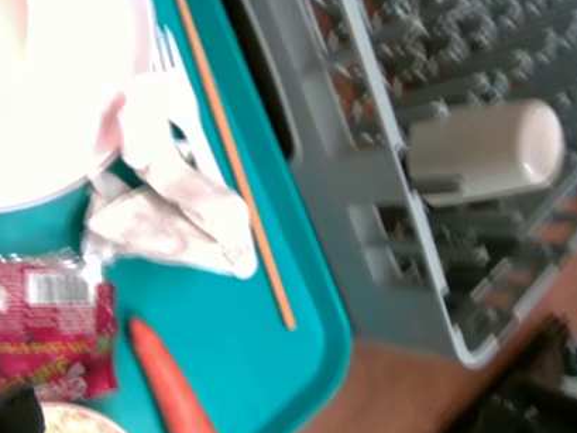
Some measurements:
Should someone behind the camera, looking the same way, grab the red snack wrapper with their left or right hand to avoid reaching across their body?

left

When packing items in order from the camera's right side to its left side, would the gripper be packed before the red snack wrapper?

yes

